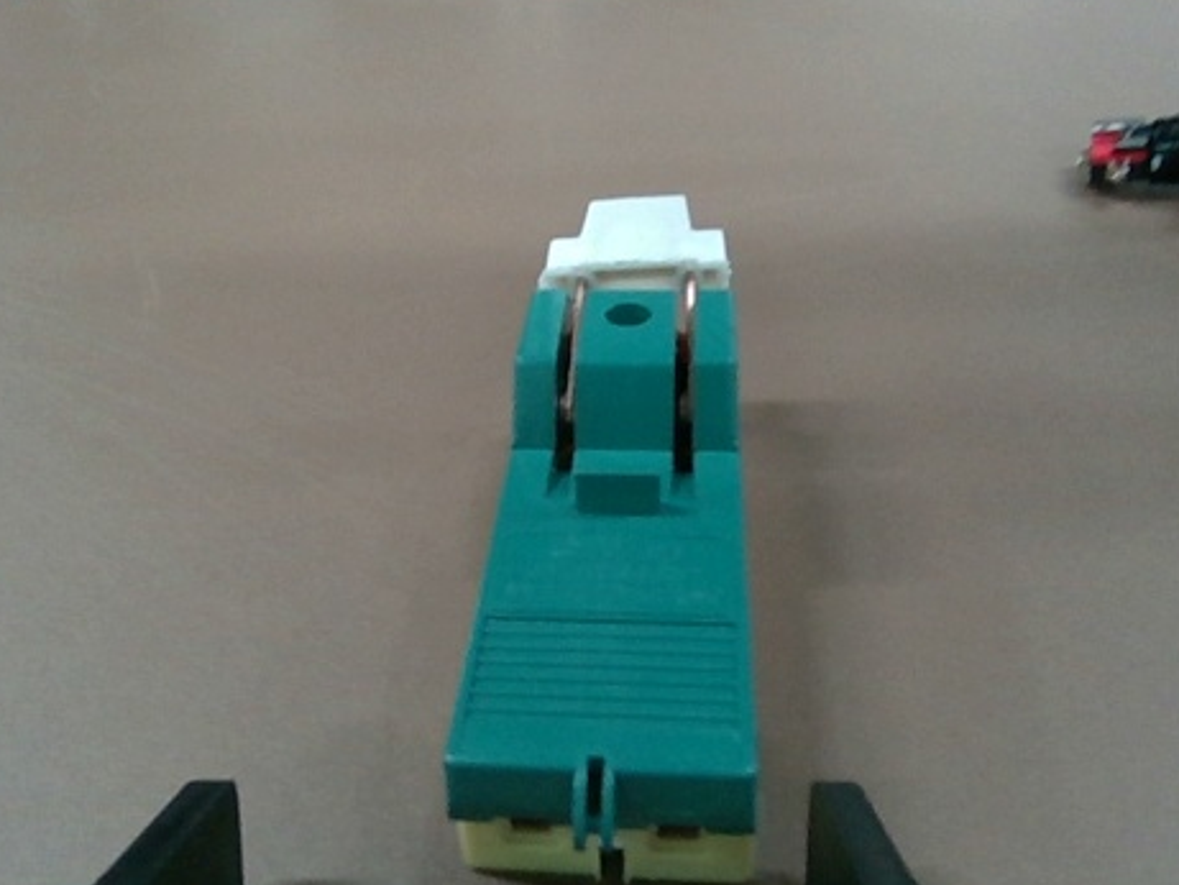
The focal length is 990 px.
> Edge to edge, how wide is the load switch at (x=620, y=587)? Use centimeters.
4.3
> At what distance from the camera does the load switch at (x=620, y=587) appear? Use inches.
6.2
